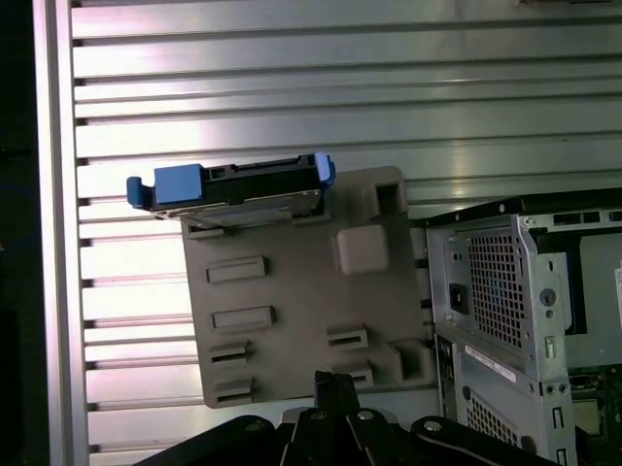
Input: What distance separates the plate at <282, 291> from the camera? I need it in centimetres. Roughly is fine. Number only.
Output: 37
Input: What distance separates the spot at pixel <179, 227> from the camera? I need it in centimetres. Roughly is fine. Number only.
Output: 38
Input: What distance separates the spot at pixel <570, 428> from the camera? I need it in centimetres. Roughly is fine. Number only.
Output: 20
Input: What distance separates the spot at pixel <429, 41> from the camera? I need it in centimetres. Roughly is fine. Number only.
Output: 39
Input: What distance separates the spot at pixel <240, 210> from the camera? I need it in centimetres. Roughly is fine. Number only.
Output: 25
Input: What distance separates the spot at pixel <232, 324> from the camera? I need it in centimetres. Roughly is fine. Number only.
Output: 36
